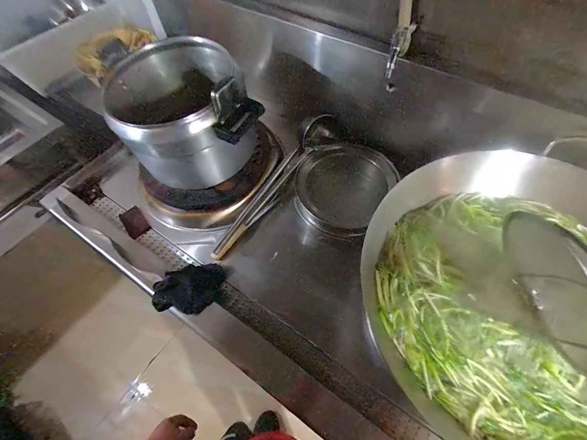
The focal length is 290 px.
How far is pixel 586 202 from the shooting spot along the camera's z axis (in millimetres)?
620

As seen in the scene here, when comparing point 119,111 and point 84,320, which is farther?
point 84,320

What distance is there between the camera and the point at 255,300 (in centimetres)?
80.3

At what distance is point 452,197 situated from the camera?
66.3cm

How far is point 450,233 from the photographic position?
2.023 ft

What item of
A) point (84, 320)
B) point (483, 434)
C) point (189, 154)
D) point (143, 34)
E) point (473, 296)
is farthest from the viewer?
point (84, 320)

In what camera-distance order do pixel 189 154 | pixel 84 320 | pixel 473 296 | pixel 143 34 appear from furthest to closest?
pixel 84 320, pixel 143 34, pixel 189 154, pixel 473 296

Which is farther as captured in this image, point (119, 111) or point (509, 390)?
point (119, 111)

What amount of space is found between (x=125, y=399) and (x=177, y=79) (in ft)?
4.26

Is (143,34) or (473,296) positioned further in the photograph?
(143,34)

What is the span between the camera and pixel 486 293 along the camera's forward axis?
1.775 feet

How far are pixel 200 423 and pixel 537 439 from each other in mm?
1363

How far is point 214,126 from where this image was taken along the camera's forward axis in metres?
0.67

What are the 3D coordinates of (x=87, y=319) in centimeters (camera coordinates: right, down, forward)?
(-115.1, 55.3, 159.5)

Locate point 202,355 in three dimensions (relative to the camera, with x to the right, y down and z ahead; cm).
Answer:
(-44.8, 66.7, 140.6)

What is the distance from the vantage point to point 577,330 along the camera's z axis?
1.581 feet

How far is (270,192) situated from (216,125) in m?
0.27

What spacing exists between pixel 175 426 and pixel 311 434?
31.73 inches

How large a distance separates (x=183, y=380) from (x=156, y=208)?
918mm

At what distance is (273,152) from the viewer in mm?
886

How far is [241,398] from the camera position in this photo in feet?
4.68

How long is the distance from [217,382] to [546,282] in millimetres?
1407

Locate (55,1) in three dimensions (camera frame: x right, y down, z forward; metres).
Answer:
(-1.435, -1.315, 1.719)
